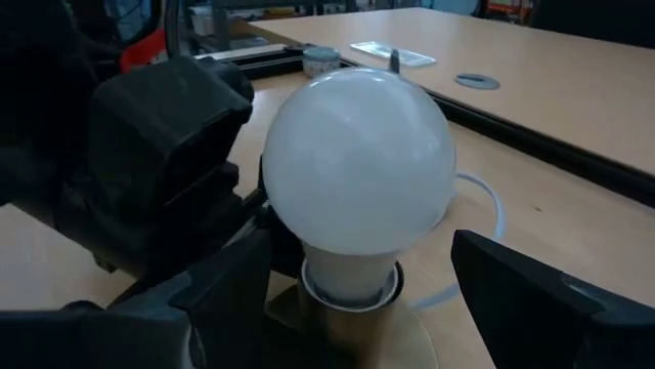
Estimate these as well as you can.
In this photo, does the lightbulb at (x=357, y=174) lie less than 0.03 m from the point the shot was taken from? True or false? False.
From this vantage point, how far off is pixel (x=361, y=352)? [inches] 5.3 in.
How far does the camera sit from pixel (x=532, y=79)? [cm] 59.7 cm.
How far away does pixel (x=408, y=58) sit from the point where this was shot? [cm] 67.6 cm.
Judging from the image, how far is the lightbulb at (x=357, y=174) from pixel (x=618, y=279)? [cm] 25.5 cm.
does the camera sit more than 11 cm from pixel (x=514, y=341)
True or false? False.
